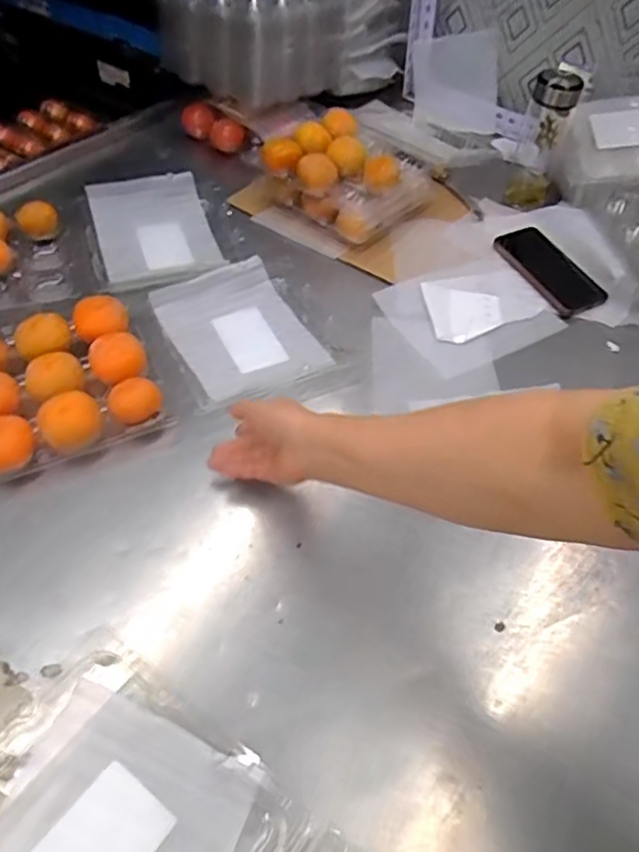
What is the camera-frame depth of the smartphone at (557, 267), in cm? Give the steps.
Edge pixels: (510, 232), (589, 310)
Actual span parallel to the image plane: about 15.3 cm
Span in the image = sqrt((589 - 510)^2 + (310 - 232)^2) = 111 px
Focal length: about 620 px
Depth = focal length * actual span / span in the image = 620 * 15.3 / 111 = 85.5 cm
